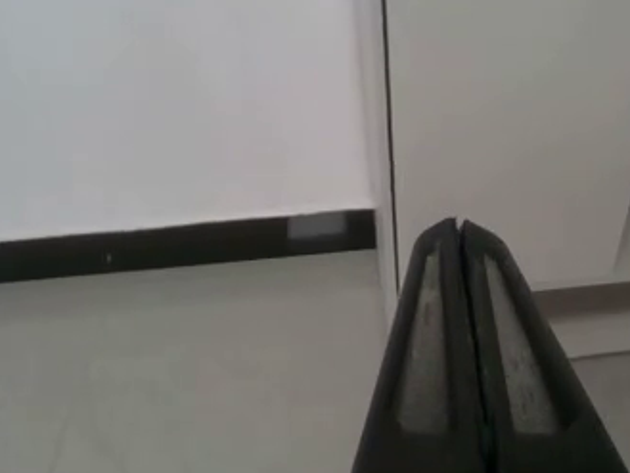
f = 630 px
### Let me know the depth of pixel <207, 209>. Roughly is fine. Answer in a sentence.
The camera is 81 cm from pixel <207, 209>.

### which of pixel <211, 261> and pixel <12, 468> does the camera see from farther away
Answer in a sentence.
Pixel <211, 261> is more distant.

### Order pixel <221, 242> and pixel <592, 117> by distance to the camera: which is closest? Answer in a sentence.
It's pixel <592, 117>.

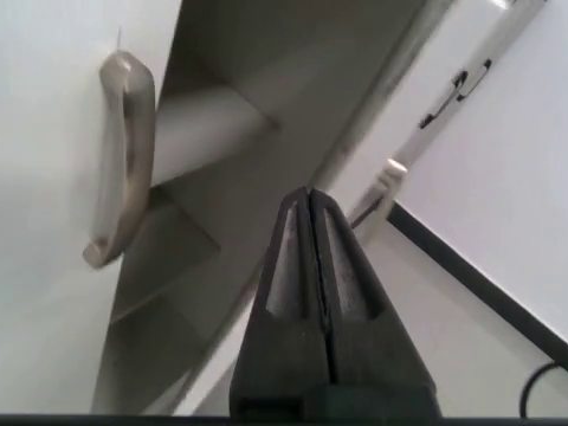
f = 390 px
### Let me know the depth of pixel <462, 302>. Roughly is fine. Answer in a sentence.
The camera is 123 cm from pixel <462, 302>.

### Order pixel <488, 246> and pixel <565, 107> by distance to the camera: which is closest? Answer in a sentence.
It's pixel <565, 107>.

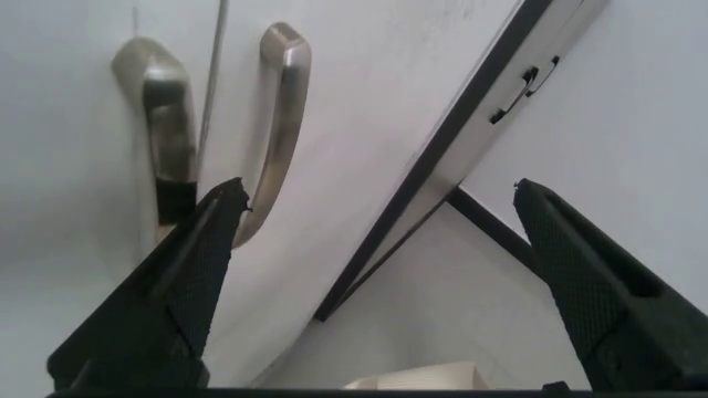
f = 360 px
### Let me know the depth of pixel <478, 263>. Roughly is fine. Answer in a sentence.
The camera is 116 cm from pixel <478, 263>.

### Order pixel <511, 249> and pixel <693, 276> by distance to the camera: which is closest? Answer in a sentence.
It's pixel <693, 276>.

